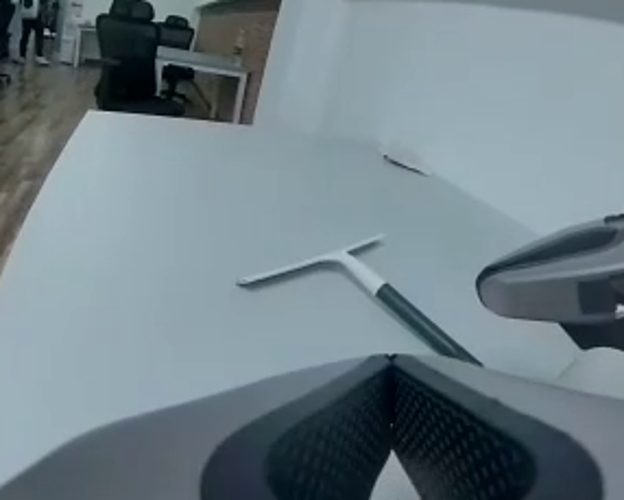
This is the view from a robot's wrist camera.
Locate any tabletop and estimate the distance from the camera (mm). Return JSON.
=> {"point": [437, 250], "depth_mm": 539}
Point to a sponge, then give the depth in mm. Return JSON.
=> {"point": null, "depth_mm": null}
